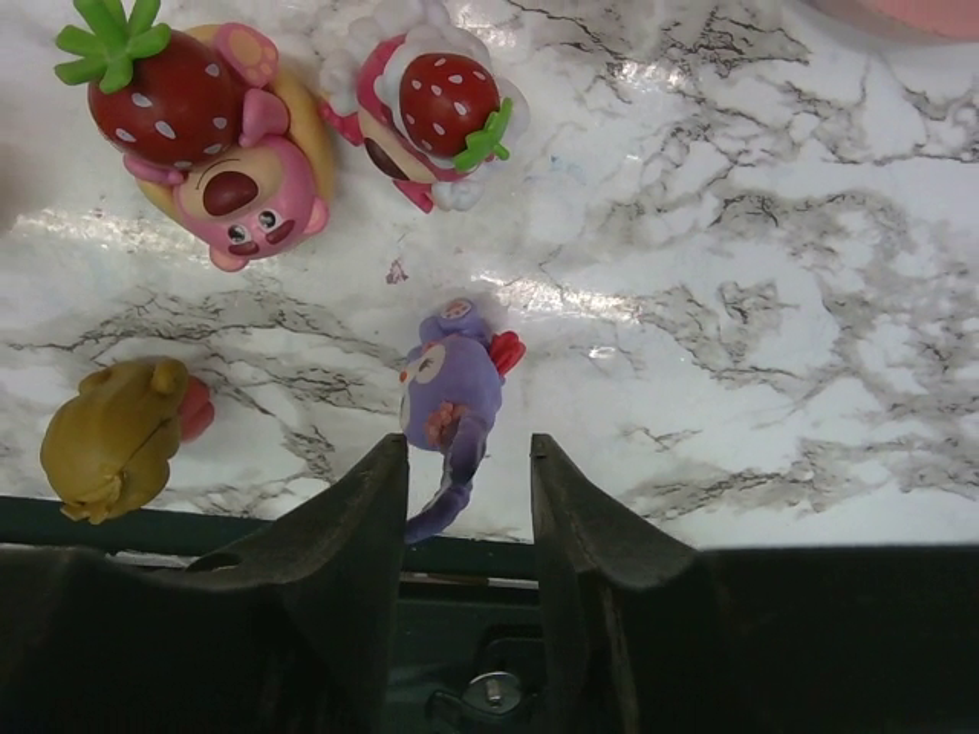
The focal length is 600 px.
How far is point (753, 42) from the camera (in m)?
0.191
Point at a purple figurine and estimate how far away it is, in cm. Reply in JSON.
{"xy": [453, 381], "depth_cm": 16.4}
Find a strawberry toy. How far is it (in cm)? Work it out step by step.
Position in the image: (164, 95)
Edge pixels: (101, 132), (187, 34)
Span in pixels = sqrt((187 - 101)^2 + (132 - 34)^2) = 130 px
Physical span: about 2.8 cm
Depth = focal length * physical span / span in pixels = 600 * 2.8 / 130 = 12.9 cm
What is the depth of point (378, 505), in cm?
10.8
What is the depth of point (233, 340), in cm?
20.5
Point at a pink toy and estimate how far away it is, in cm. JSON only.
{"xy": [416, 92], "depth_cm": 12.1}
